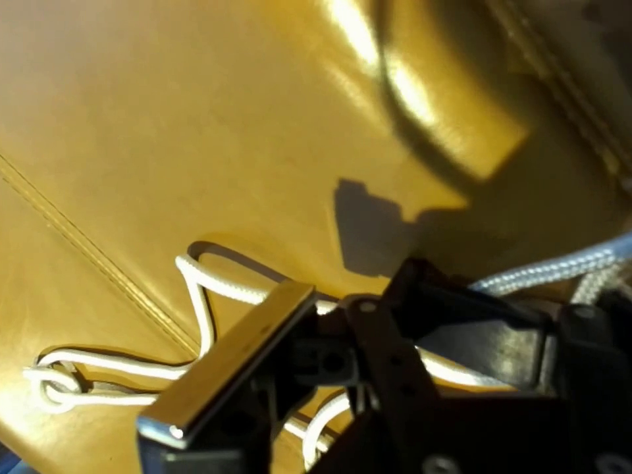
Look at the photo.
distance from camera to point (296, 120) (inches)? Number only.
6.6
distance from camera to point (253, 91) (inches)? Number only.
6.6
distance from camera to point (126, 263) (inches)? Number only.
9.8
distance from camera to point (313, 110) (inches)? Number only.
6.4
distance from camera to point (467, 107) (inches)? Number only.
5.7
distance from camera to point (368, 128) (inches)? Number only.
6.2
